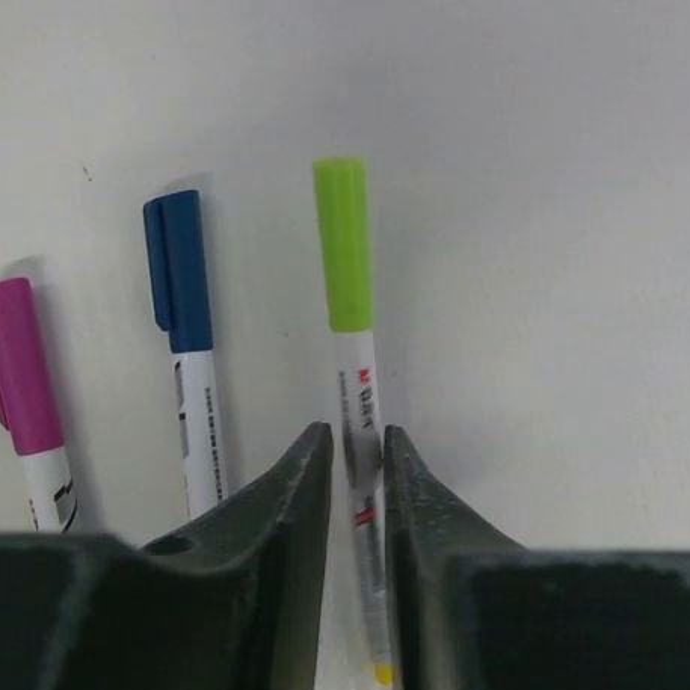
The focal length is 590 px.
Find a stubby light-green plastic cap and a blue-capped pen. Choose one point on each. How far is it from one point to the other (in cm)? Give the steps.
Stubby light-green plastic cap: at (340, 174), depth ≈ 15.4 cm
Blue-capped pen: at (171, 218), depth ≈ 14.7 cm
Difference in the image plane ≈ 4.4 cm
Depth difference = 15.4 - 14.7 = 0.7 cm
Total distance = √(difference in the image plane² + depth difference²) = √(4.4² + 0.7²) = 4.5 cm
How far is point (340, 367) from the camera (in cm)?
15.7
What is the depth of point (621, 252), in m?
0.185
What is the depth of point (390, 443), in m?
0.125
